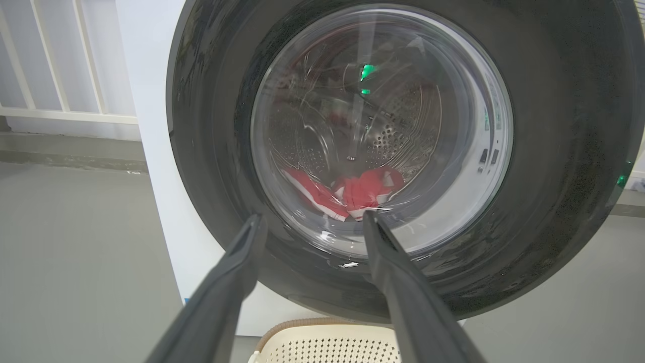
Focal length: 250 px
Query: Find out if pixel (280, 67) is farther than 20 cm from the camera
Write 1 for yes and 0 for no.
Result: 1
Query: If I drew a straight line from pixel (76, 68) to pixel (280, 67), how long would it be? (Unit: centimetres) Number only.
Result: 102.4
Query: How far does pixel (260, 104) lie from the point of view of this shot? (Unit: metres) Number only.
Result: 0.283
